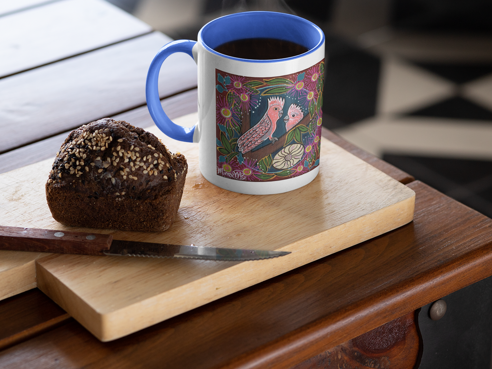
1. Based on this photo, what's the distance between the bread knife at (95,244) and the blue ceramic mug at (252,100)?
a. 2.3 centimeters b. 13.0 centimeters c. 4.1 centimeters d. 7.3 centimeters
b
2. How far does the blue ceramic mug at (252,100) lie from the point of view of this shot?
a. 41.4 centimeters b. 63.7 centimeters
b
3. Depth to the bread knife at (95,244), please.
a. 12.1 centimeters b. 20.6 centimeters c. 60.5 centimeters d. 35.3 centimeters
c
